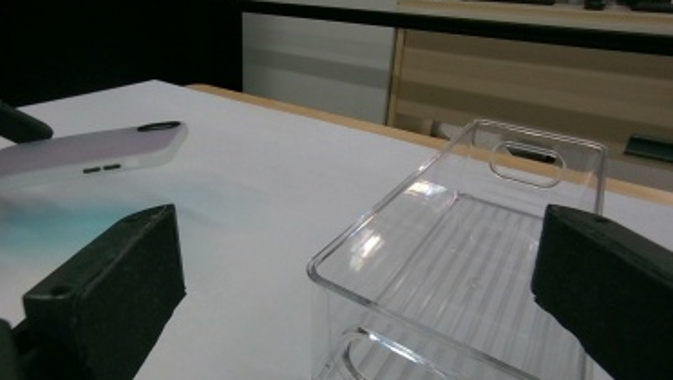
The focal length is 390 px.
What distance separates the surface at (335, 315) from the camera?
153 mm

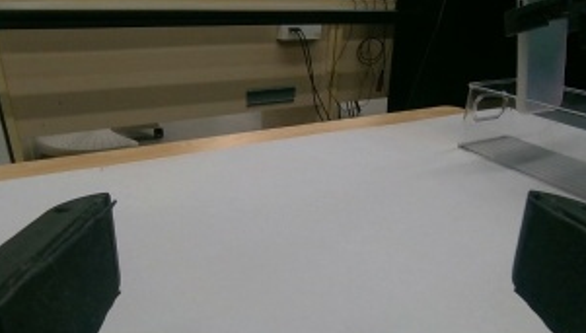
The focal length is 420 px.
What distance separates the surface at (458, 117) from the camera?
626 mm

